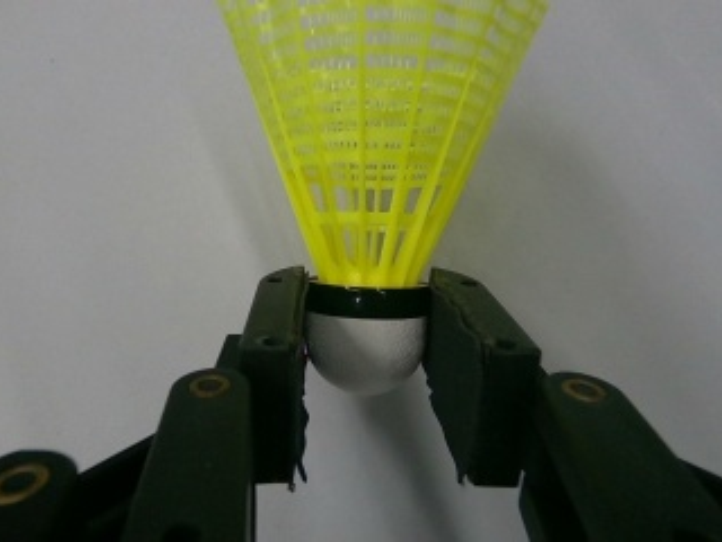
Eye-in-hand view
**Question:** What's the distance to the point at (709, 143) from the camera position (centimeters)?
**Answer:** 13.8 centimeters

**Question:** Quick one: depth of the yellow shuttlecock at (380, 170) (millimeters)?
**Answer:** 74 millimeters

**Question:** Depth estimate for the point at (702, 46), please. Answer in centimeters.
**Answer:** 14.5 centimeters

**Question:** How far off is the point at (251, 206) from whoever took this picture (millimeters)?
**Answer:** 141 millimeters

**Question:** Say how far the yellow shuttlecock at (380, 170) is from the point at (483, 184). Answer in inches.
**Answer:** 2.8 inches

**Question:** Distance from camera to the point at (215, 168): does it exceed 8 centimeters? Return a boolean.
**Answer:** true

